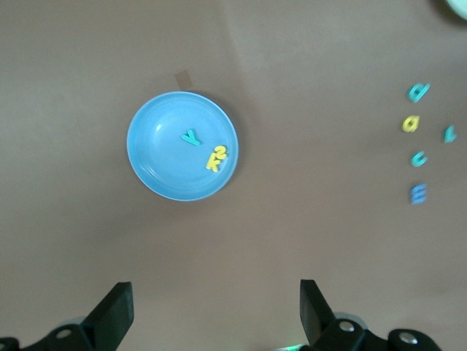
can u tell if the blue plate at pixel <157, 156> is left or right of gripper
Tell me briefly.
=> From what I can see, left.
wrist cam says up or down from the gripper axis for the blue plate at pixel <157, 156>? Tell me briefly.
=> Up, as the camera sees it.
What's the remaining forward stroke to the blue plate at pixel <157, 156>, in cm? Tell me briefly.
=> 37.2 cm along the approach axis.
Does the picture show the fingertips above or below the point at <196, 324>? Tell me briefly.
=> The fingertips appear above the point at <196, 324> in the picture.
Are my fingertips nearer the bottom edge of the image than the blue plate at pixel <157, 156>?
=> Yes.
